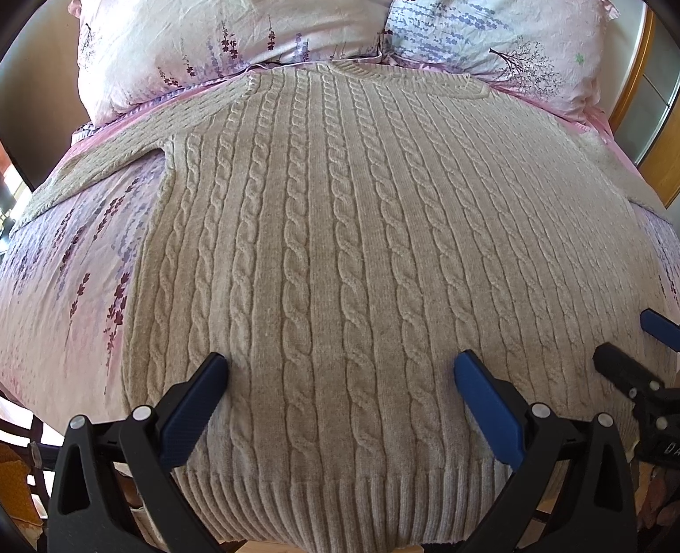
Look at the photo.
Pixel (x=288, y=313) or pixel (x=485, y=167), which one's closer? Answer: pixel (x=288, y=313)
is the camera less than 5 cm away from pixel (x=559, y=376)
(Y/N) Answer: N
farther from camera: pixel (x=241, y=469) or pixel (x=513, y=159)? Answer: pixel (x=513, y=159)
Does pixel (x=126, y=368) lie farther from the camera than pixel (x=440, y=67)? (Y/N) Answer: N
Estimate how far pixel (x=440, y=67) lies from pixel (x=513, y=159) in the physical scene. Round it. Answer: ~24 cm
